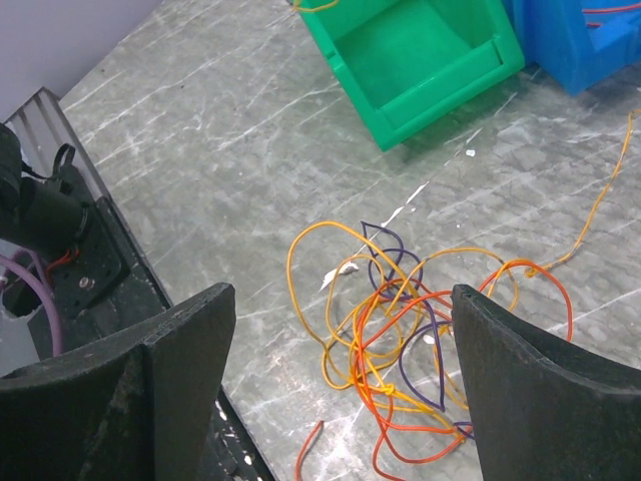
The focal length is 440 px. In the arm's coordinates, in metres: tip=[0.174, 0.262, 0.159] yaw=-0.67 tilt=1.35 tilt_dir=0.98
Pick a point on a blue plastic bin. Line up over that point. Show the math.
Blue plastic bin: at (581, 52)
Going straight down, the gripper lands at: (434, 368)
Error right in the image: about 0.118 m
Error up in the image: about 0.168 m
Image right, in the arm's axes = (cos(yaw), sin(yaw)) = (cos(-0.67), sin(-0.67)) = (0.784, -0.621)
Image up, in the arm's axes = (-sin(yaw), cos(yaw)) = (0.621, 0.784)
Move = error right * image right + error up * image up = 0.118 * (0.784, -0.621) + 0.168 * (0.621, 0.784) = (0.197, 0.058) m
New position = tip + move = (0.174, 0.262) + (0.197, 0.058) = (0.371, 0.320) m
Length of the move = sqrt(0.197^2 + 0.058^2) = 0.205 m
Lined up before the move (within 0.02 m)? 0.205 >= 0.02, so no
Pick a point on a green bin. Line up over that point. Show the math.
Green bin: at (419, 54)
Going straight down, the gripper lands at: (434, 368)
Error right in the image: about 0.012 m, ignoring height (the point only appears left of the landing spot because of the viewpoint)
Error up in the image: about 0.267 m
Image right, in the arm's axes = (cos(yaw), sin(yaw)) = (cos(-0.67), sin(-0.67)) = (0.784, -0.621)
Image up, in the arm's axes = (-sin(yaw), cos(yaw)) = (0.621, 0.784)
Move = error right * image right + error up * image up = 0.012 * (0.784, -0.621) + 0.267 * (0.621, 0.784) = (0.175, 0.202) m
New position = tip + move = (0.174, 0.262) + (0.175, 0.202) = (0.349, 0.464) m
Length of the move = sqrt(0.175^2 + 0.202^2) = 0.267 m
Lined up before the move (within 0.02 m)? 0.267 >= 0.02, so no
